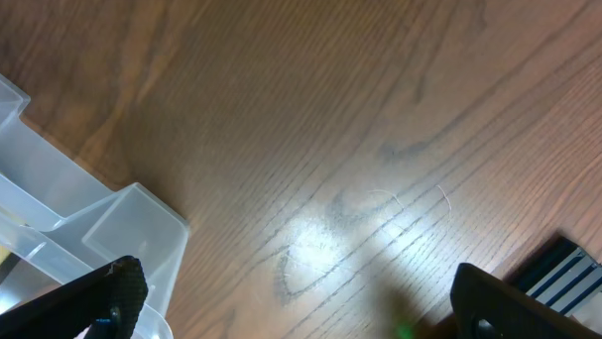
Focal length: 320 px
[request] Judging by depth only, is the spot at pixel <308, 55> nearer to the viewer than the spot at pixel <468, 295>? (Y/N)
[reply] N
